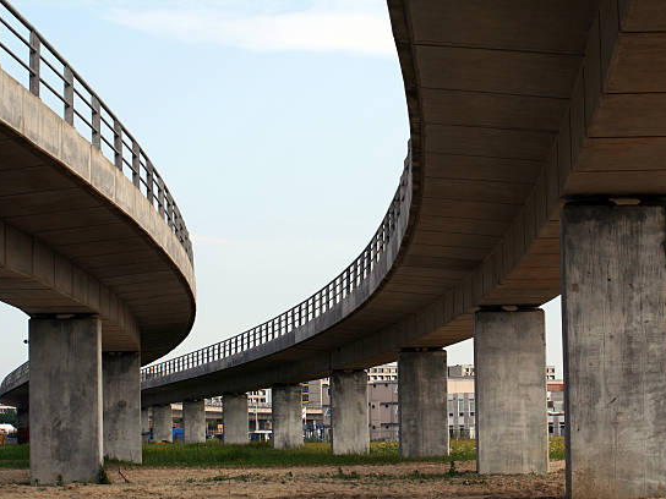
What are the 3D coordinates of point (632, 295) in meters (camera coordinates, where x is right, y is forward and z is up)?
(4.40, 16.21, -0.67)

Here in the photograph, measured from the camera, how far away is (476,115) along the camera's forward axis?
1453cm

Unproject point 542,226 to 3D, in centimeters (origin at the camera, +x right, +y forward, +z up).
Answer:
(356, 1874, 38)

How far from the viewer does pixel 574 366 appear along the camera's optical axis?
16286 millimetres

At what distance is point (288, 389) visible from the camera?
7329 cm

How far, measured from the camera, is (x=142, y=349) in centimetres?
5446

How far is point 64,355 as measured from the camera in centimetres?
2794

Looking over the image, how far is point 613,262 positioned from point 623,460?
2891 millimetres

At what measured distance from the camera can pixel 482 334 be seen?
29001 mm

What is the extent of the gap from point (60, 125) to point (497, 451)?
52.7 ft

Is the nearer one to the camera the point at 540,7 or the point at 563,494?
the point at 540,7

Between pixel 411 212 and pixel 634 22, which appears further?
pixel 411 212

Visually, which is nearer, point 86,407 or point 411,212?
point 411,212

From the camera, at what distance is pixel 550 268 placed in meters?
23.2

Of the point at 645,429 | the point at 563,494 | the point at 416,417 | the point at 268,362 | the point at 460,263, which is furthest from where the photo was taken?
the point at 268,362

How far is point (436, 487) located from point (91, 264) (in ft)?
31.7

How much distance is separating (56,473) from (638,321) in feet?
54.4

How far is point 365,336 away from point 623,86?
3515 cm

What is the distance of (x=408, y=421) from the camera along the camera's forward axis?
4347 cm

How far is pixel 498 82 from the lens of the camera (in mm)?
13196

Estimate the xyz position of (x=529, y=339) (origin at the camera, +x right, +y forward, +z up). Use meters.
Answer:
(5.12, 28.83, -2.35)

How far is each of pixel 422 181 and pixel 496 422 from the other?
478 inches

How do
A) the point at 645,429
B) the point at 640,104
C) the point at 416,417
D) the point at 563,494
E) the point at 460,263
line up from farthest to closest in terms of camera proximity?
the point at 416,417
the point at 460,263
the point at 563,494
the point at 645,429
the point at 640,104
